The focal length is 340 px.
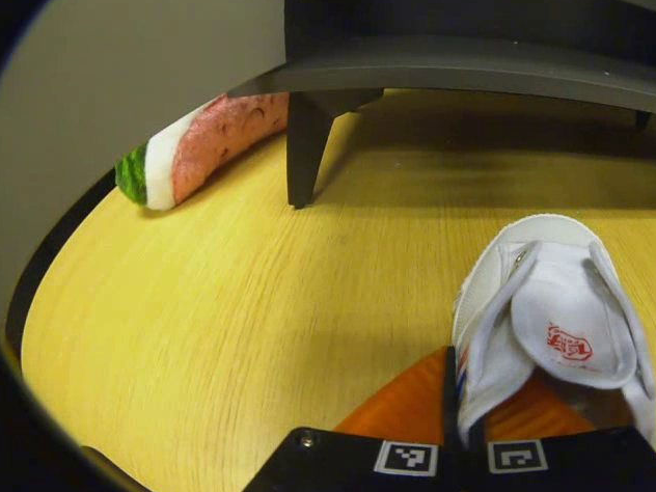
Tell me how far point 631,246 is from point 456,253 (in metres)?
0.143

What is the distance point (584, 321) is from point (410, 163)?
24.1 centimetres

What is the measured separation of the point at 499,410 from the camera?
0.086 m

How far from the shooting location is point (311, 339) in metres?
0.188

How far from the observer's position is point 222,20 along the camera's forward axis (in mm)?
123

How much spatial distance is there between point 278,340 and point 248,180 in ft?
0.664

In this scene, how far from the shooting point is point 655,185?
20.8 centimetres

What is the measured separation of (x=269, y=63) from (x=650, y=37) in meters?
0.497

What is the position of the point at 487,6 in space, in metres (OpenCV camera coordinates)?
(0.162, -0.343, 0.277)

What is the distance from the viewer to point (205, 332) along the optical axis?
0.206 metres

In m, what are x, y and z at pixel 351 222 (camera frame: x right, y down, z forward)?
(0.018, -0.020, 0.256)

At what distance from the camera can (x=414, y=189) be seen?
272mm

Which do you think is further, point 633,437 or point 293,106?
point 293,106

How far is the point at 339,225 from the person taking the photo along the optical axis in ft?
0.843

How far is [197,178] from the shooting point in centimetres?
31.8

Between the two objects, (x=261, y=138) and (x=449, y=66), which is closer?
(x=449, y=66)

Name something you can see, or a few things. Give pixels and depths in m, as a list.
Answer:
- white shoe (559, 309): 0.109 m
- wooden floor (233, 325): 0.207 m
- watermelon-slice cushion (212, 143): 0.321 m
- open shoe cabinet (502, 60): 0.167 m

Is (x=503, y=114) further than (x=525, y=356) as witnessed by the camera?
Yes
